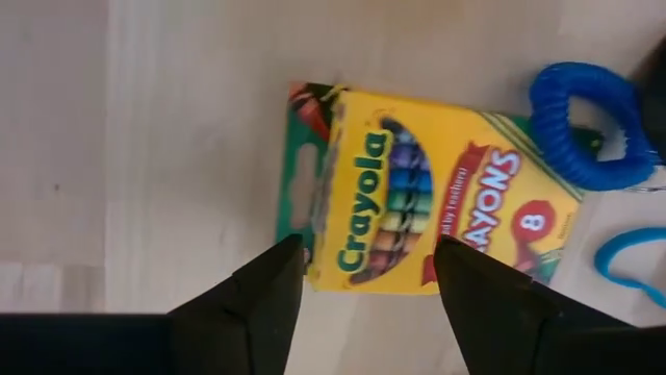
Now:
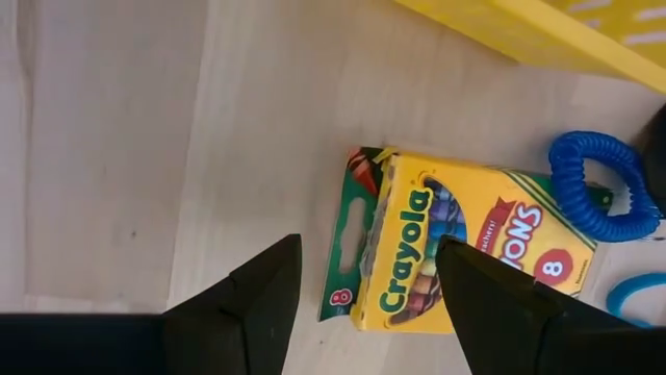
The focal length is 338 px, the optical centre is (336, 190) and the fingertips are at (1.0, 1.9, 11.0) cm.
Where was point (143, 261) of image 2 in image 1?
[71, 218]
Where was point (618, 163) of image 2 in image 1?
[612, 101]
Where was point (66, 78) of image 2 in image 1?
out of view
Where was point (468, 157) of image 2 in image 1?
[435, 95]
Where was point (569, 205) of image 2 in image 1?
[552, 150]
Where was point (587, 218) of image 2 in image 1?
[572, 164]
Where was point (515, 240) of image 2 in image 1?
[489, 190]
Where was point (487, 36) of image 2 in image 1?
out of view
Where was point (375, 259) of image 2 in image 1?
[328, 213]
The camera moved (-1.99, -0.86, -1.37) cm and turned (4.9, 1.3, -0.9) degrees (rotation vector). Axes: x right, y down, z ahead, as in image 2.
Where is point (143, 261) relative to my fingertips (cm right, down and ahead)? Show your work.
In image 1: (71, 218)
Lens distortion: small
Corrected for the turn = (71, 218) rotated by (-4.9, -1.3, 0.9) degrees = (55, 244)
Parallax in x = 55 - 143 = -88 px
Pixels from centre = 55 - 336 = -281 px
Depth = (focal length * move right - pixels from centre * move ahead) / parallax = (338 * (-1.99) - (-281) * (-1.37)) / (-88) = (-672.62 - 384.97) / (-88) = -1057.59 / (-88) = 12.0 cm
Right of the camera = (x - centre x) * depth / focal length = (143 - 336) * 12.0 / 338 = -6.9 cm
Down from the camera = (y - centre y) * depth / focal length = (261 - 190) * 12.0 / 338 = 2.5 cm
From the fingertips = (right, down, depth) - fingertips = (-6.9, 2.5, 12.0) - (1.0, 1.9, 11.0) = (-7.9, 0.6, 1.0) cm
Would closing now pinch that exact spot? no
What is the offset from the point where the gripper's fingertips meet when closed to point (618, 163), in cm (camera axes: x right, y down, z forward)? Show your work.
In image 1: (612, 101)
Lens distortion: small
Corrected for the turn = (612, 101) rotated by (-4.9, -1.3, 0.9) degrees = (596, 137)
Parallax in y = 137 - 163 = -26 px
Pixels from centre = 137 - 190 = -53 px
Depth = (focal length * move down - pixels from centre * move ahead) / parallax = (338 * (-0.86) - (-53) * (-1.37)) / (-26) = (-290.68 - 72.61) / (-26) = -363.29 / (-26) = 14.0 cm
Right of the camera ≈ 11.9 cm
Down from the camera ≈ -1.2 cm
From the fingertips = (right, down, depth) - fingertips = (11.9, -1.2, 14.0) - (1.0, 1.9, 11.0) = (10.9, -3.1, 3.0) cm
Would closing now pinch that exact spot? no
